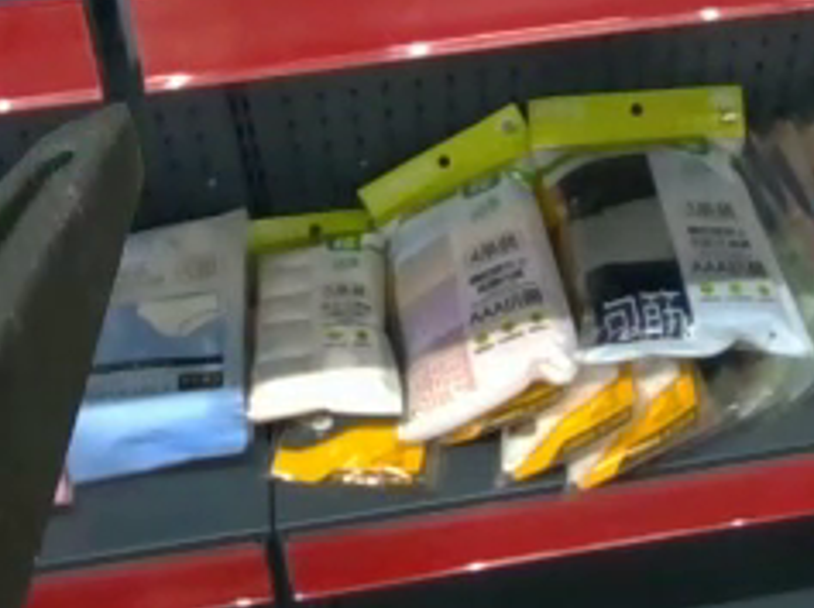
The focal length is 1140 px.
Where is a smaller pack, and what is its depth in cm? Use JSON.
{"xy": [668, 255], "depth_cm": 69.6}
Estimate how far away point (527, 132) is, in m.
0.797
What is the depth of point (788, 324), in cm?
66.8
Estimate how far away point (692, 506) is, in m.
0.691
